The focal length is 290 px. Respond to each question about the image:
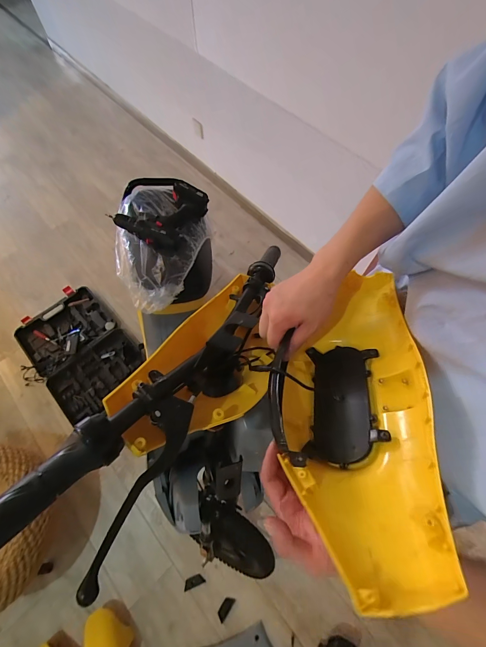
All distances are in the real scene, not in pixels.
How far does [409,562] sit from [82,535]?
1.290 m

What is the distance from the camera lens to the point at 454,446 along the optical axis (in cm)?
27.4

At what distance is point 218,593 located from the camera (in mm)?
1032

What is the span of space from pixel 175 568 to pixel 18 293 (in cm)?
144.9

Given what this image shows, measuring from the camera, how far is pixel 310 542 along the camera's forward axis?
0.279m

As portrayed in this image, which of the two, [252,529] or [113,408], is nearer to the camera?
[113,408]

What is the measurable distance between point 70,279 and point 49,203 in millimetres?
546

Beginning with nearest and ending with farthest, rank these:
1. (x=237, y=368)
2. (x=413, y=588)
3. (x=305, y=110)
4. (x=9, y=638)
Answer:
(x=413, y=588), (x=237, y=368), (x=305, y=110), (x=9, y=638)

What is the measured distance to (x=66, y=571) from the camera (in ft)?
3.473

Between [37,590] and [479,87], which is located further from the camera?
[37,590]

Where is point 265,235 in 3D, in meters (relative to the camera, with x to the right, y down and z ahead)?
(0.139, -0.551, 1.825)

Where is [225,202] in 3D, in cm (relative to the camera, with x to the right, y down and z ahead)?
(-11.5, -78.3, 188.1)

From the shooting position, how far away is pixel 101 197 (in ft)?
6.061

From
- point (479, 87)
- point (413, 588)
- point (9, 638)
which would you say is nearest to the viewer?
point (413, 588)

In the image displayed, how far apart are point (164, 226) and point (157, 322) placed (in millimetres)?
377

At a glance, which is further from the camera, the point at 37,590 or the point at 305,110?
the point at 37,590

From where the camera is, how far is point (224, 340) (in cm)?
40.8

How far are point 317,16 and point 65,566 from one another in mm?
1745

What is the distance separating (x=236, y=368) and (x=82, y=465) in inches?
10.86

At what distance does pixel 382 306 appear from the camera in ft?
1.317

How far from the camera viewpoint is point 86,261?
5.557 feet

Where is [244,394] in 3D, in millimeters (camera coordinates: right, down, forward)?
(2, 105, 427)

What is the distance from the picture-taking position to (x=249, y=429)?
557 mm
